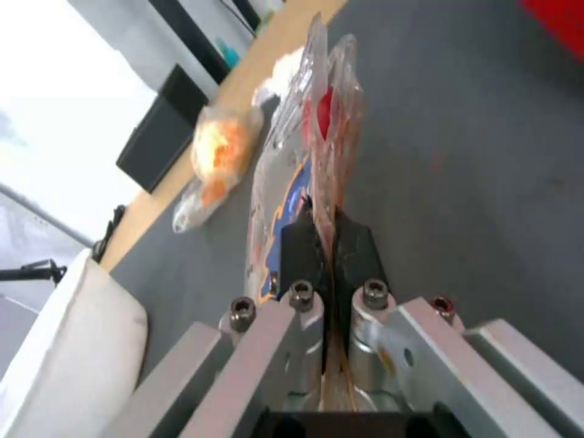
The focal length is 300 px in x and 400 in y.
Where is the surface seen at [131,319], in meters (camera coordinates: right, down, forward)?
(-0.195, 0.090, 0.351)

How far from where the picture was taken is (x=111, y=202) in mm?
907

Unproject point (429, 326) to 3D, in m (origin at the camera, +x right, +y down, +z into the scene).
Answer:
(0.035, 0.021, 0.075)

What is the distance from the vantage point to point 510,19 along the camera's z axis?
0.605ft

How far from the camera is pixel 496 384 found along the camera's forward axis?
0.061m

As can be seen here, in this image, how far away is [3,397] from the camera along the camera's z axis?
0.370m

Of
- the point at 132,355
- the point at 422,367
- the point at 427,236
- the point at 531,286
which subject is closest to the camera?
the point at 422,367

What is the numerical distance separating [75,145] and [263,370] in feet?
3.126

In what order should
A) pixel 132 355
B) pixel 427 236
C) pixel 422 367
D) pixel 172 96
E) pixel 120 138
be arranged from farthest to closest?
pixel 120 138 > pixel 172 96 > pixel 132 355 > pixel 427 236 > pixel 422 367

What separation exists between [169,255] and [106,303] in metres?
0.111

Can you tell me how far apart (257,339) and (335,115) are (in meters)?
0.093

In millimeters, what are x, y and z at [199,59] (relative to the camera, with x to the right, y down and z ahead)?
(-271, -345, 839)

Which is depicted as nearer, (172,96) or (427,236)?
(427,236)

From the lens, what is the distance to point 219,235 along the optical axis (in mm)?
333

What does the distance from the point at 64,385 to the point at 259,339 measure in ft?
0.989

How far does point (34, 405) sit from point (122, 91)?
567 mm

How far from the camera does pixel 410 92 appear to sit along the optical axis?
221 mm

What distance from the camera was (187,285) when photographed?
34.1 centimetres

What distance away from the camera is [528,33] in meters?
0.172

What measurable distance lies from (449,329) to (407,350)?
1.2 cm

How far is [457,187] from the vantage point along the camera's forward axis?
16.3 centimetres

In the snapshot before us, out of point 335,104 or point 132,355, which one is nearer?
point 335,104
